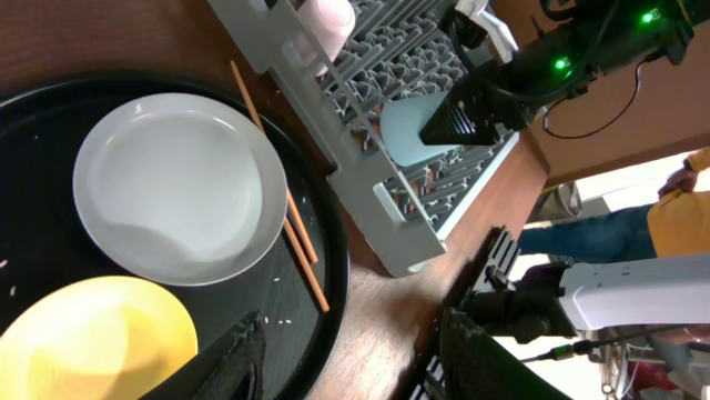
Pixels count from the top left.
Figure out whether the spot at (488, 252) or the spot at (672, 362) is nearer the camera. spot at (488, 252)
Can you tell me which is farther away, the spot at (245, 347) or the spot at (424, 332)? spot at (424, 332)
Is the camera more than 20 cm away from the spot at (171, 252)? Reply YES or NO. YES
